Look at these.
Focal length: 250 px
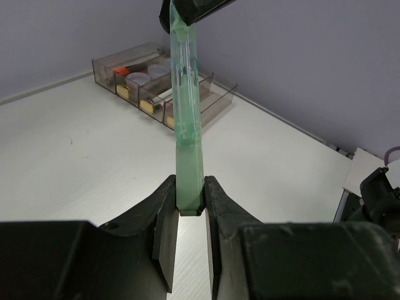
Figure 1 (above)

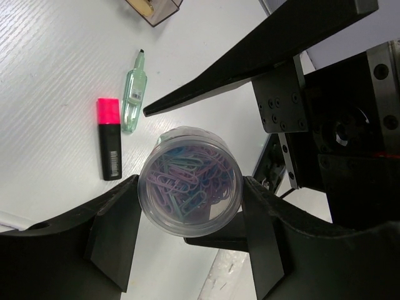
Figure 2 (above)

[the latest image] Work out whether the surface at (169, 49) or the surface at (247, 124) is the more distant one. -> Farther: the surface at (247, 124)
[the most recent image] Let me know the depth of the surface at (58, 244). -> Close to 6.2 centimeters.
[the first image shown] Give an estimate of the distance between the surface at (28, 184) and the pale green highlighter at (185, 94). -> Approximately 40.9 centimeters.
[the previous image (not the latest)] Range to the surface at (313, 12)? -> About 57.8 centimeters from the camera.
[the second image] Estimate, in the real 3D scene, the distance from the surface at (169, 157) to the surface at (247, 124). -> 39.0 centimeters
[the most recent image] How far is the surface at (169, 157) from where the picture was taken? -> Approximately 13.5 centimeters.
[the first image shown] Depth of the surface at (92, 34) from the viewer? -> 65.5 centimeters.
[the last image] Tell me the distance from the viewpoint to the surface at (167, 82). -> Estimated at 37.5 centimeters.
